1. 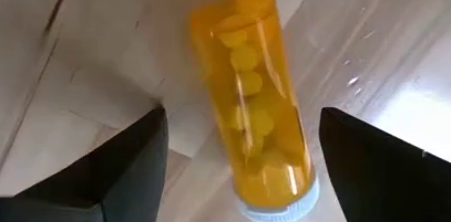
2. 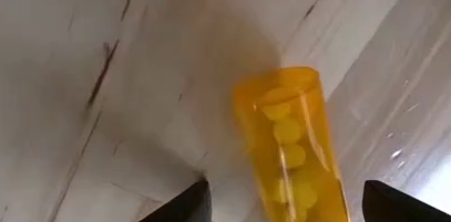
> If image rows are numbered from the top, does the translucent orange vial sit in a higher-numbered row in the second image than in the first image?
Yes
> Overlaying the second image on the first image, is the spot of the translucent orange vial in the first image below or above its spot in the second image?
Above
